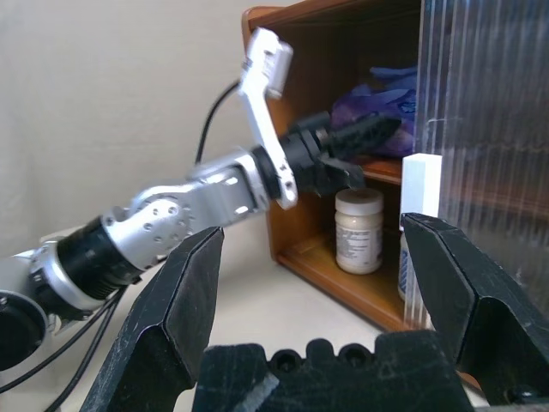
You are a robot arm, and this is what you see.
As far as I can tell, the white bottle at (359,230) is 40.2 cm from the camera.
The photo places the point at (171,208) at a depth of 23.9 cm.
Ranking the point at (261,281) and the point at (431,149) by depth, the farther comes out as the point at (261,281).
